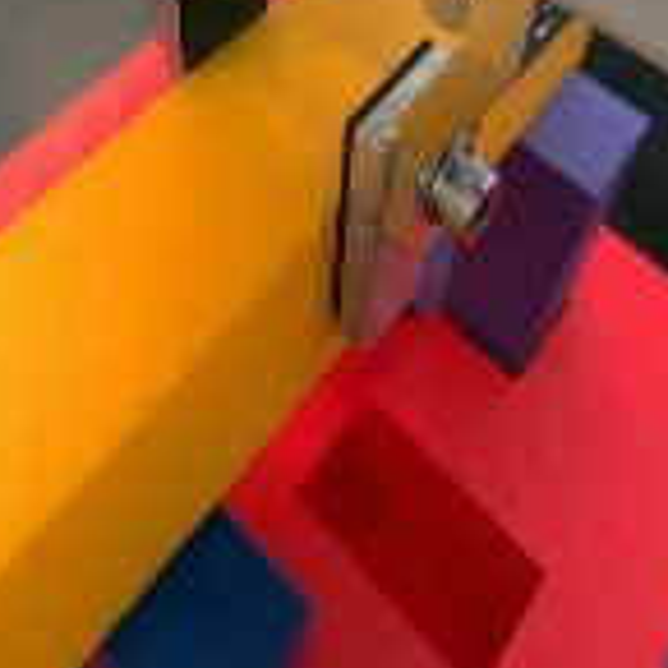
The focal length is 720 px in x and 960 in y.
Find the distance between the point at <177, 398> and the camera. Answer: That's 10.2cm.
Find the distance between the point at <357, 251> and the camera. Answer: That's 11.9cm.
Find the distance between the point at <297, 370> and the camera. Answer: That's 13.1cm.
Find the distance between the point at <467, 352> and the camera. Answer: That's 22.7cm.
